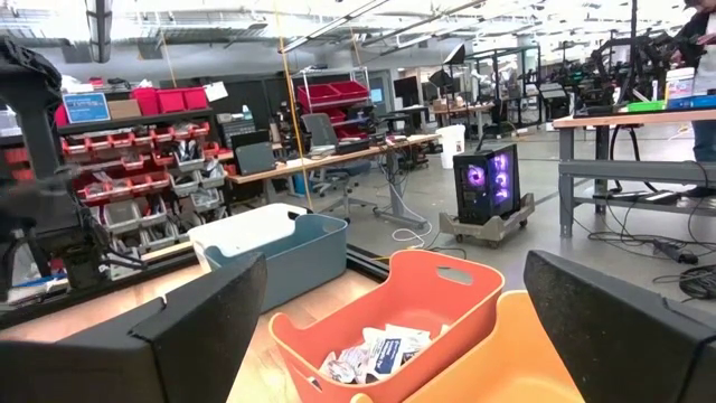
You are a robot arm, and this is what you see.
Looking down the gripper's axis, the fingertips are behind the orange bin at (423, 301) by 27.4 centimeters.
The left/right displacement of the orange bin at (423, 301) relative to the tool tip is 6.7 centimeters right.
